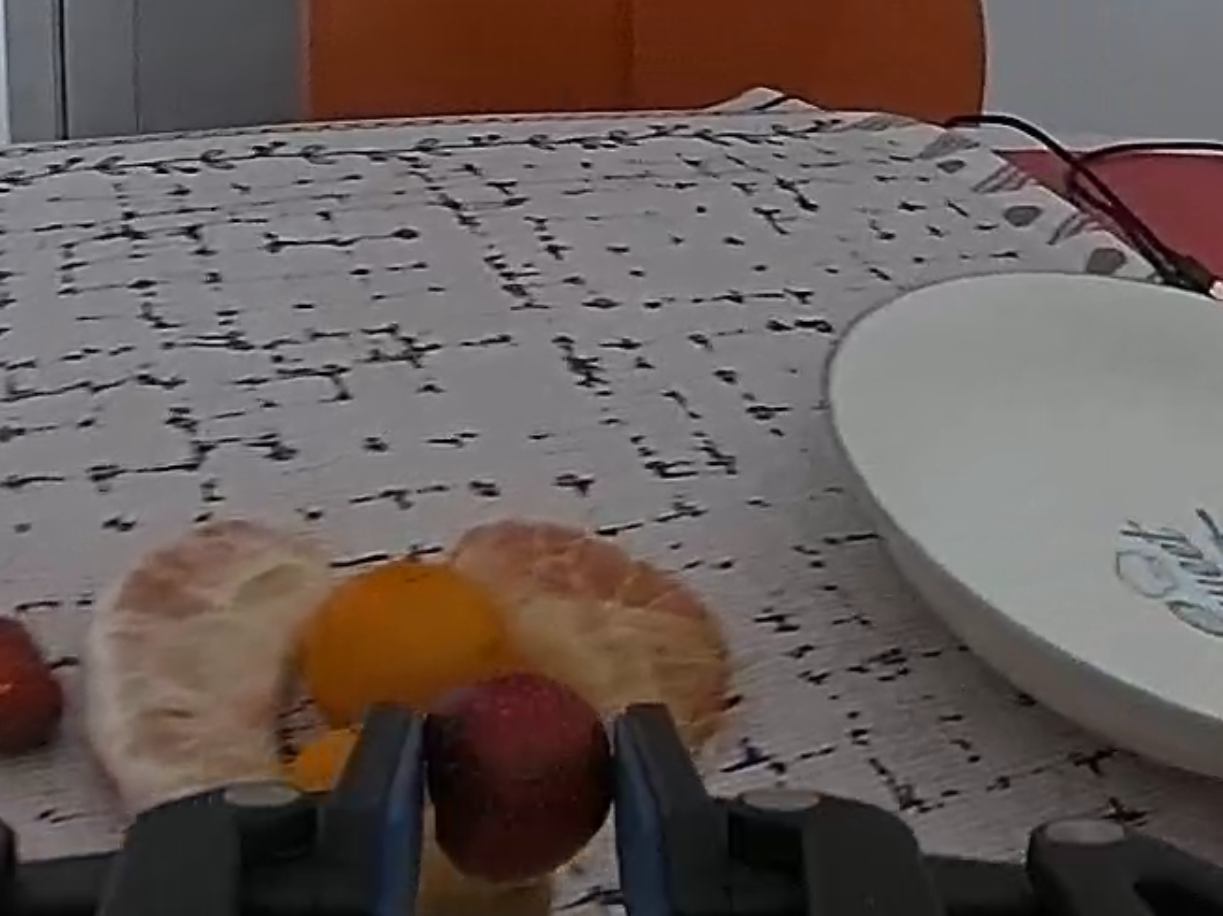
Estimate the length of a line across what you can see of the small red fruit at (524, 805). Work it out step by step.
Physical span ≈ 2.2 cm
Edges: (506, 677), (535, 878)
Span in pixels = sqrt((535 - 506)^2 + (878 - 677)^2) = 203 px
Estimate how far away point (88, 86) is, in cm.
166.5
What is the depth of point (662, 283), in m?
0.438
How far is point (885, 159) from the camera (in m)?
0.553
